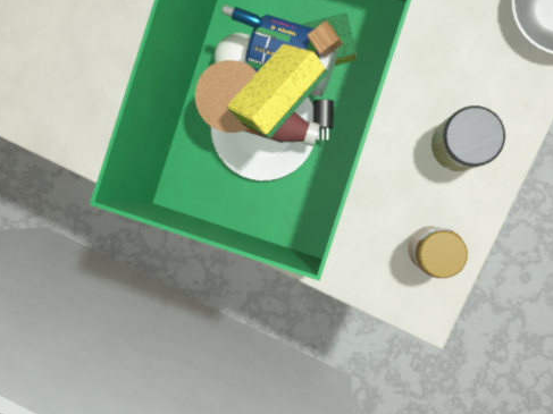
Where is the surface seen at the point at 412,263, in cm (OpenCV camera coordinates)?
(18.7, 7.8, 88.2)

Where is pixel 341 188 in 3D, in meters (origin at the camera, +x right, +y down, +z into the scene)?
(0.089, -0.025, 0.888)

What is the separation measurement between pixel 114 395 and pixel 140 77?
50.0 cm

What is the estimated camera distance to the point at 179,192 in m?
0.910

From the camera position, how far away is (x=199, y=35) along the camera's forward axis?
0.875 metres

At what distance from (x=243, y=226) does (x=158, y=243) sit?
912 mm

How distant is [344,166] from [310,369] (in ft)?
2.784

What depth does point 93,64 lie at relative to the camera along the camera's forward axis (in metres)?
0.925

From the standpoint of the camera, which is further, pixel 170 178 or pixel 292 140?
pixel 170 178

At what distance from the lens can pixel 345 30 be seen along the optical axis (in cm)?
84.8

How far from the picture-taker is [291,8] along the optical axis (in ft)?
2.935

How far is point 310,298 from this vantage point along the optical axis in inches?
68.02

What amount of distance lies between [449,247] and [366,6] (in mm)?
356

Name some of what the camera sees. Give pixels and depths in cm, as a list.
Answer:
- block (325, 39): 72.4 cm
- jar (437, 252): 76.5 cm
- sponge (277, 90): 68.2 cm
- coaster (220, 93): 78.1 cm

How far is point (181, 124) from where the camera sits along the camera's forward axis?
0.910 metres

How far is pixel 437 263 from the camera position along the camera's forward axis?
76.5 cm
